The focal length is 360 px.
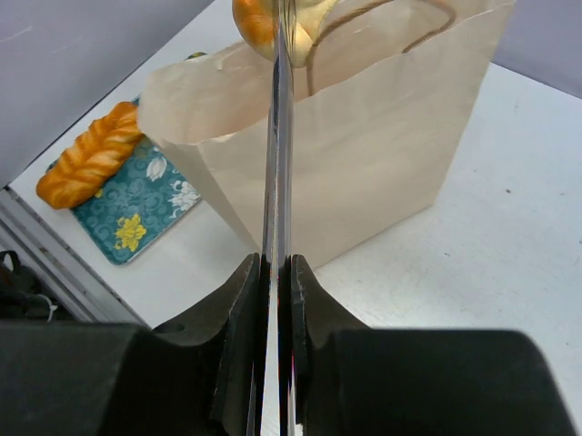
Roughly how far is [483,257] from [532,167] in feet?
0.563

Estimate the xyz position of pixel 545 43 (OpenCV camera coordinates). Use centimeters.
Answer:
(40.3, -28.6, 55.9)

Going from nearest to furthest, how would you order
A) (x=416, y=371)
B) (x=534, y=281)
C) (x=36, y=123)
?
1. (x=416, y=371)
2. (x=534, y=281)
3. (x=36, y=123)

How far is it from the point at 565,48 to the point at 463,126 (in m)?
0.337

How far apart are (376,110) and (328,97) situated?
55 mm

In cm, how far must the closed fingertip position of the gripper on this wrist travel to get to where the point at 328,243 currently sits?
32.2

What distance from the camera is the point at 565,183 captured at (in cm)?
52.5

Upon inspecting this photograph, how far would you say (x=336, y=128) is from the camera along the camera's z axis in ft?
0.985

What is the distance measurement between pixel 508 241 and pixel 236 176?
0.416 meters

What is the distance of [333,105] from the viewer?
10.94 inches

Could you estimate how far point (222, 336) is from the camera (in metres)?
0.069

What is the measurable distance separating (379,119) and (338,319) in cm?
26.7

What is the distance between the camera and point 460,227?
20.38 inches

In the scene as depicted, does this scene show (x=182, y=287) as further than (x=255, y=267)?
Yes

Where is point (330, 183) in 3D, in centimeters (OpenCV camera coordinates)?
(3.9, -4.0, 35.7)

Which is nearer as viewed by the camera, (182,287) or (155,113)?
(155,113)

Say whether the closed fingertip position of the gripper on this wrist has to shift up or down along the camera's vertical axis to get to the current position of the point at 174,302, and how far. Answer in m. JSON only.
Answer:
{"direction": "down", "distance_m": 0.101}

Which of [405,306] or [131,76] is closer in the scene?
[405,306]

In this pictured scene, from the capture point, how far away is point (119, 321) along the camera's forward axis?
1.752 feet

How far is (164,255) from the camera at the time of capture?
0.558 metres

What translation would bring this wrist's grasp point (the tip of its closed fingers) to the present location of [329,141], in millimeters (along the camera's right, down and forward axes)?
(39, -88, 159)

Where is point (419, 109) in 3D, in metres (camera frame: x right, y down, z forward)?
(0.118, -0.105, 0.325)

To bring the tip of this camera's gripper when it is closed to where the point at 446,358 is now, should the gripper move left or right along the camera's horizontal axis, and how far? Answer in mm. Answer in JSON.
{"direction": "right", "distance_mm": 20}

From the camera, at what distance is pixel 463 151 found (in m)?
0.564

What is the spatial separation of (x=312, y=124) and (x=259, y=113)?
0.281ft

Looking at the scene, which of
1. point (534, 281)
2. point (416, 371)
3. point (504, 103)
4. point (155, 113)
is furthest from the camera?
point (504, 103)

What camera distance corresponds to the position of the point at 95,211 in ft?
1.969
